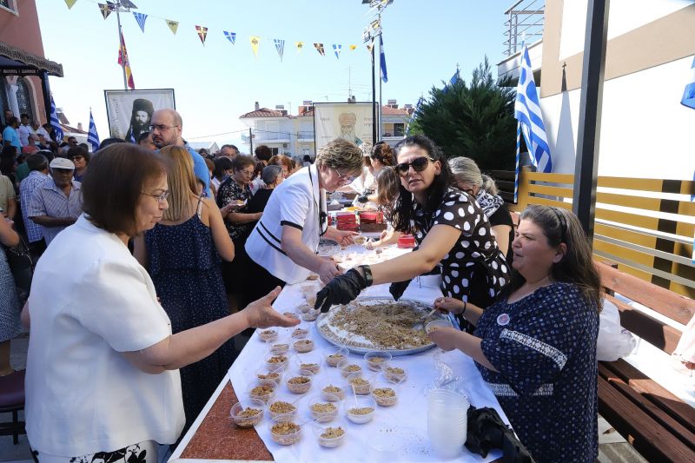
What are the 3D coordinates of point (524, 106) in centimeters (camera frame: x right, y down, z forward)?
(384, -272, 876)

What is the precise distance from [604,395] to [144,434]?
2516 millimetres

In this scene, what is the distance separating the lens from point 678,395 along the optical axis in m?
2.77

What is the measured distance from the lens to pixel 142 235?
252 cm

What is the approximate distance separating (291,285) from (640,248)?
16.9 feet

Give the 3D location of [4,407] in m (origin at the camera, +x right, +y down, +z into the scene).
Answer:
(-1.86, 0.96, 2.19)

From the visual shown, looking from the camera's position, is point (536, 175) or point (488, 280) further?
point (536, 175)

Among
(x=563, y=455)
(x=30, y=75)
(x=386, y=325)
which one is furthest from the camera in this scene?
(x=30, y=75)

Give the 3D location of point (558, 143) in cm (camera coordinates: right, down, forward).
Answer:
(467, -194, 892)

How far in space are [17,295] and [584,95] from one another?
4772 mm

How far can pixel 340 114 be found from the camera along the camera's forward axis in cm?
1491

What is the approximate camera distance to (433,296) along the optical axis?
2791 millimetres

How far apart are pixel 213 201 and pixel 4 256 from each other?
1.96m

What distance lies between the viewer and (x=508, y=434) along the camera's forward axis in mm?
1222

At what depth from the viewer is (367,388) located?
156 centimetres

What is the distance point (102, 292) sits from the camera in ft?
3.81

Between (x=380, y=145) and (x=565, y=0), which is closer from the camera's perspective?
(x=380, y=145)

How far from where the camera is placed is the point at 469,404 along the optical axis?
1.49 m

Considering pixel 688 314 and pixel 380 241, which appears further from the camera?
pixel 380 241

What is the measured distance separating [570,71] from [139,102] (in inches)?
399

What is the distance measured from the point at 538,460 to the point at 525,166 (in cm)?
994

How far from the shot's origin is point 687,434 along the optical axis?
206 centimetres

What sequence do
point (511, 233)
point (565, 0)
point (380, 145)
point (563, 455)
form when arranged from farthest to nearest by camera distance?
1. point (565, 0)
2. point (380, 145)
3. point (511, 233)
4. point (563, 455)
